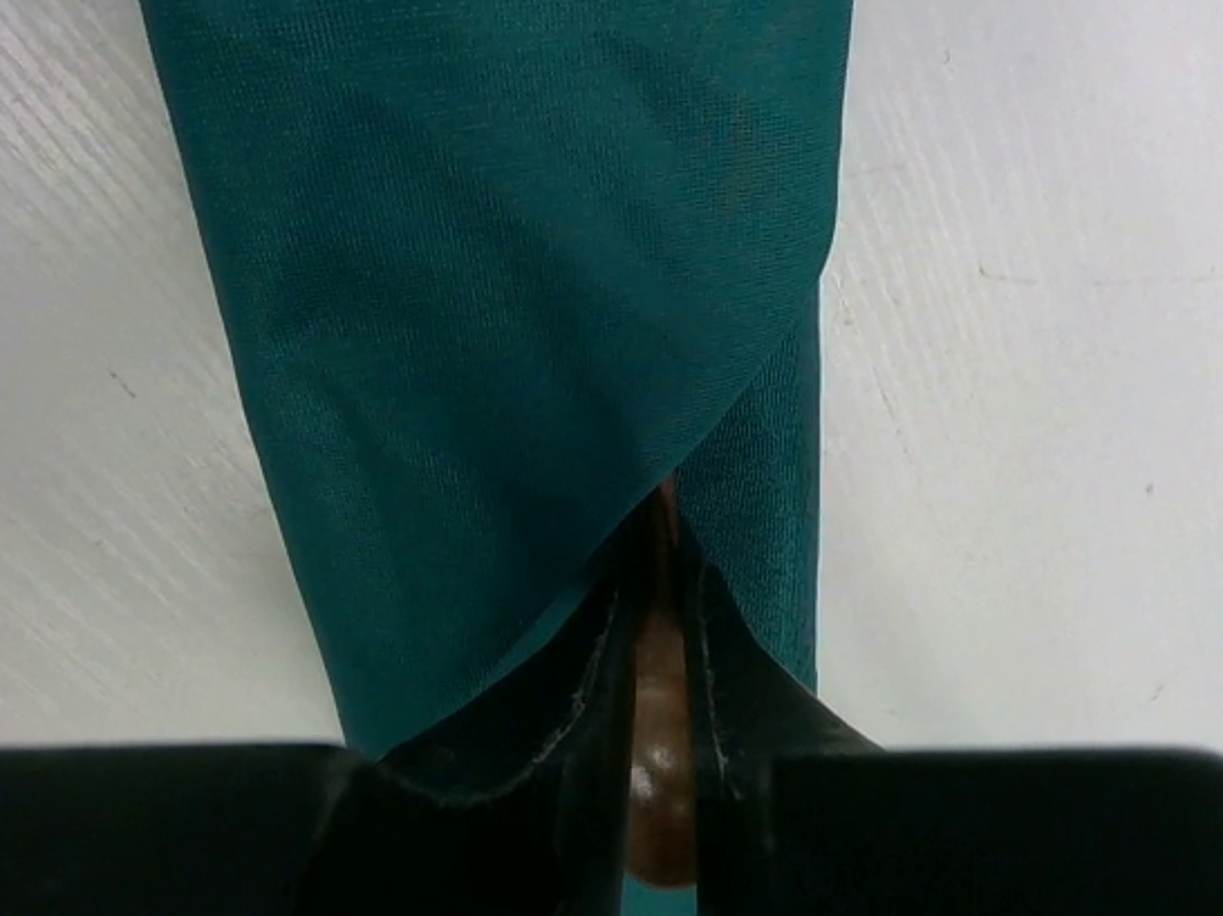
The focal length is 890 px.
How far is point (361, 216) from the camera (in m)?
0.115
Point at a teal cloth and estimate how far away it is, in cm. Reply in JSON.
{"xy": [514, 169], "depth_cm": 11.7}
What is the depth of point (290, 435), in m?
0.125
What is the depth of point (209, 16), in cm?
10.2
